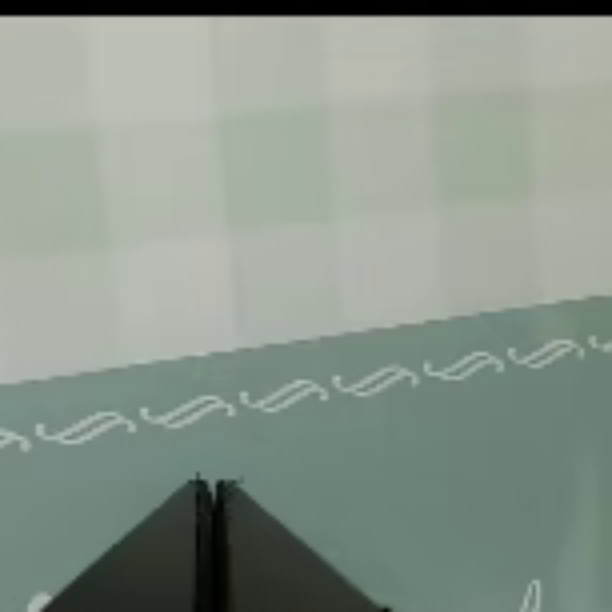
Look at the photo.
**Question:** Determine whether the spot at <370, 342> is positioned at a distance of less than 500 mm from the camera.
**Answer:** yes

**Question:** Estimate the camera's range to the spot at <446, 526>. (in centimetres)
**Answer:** 36.6 cm

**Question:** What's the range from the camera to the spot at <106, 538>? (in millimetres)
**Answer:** 320 mm

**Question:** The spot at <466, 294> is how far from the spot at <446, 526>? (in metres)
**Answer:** 0.088 m

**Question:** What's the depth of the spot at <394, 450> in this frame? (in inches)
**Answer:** 14.0 in

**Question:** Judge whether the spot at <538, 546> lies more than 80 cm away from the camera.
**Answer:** no

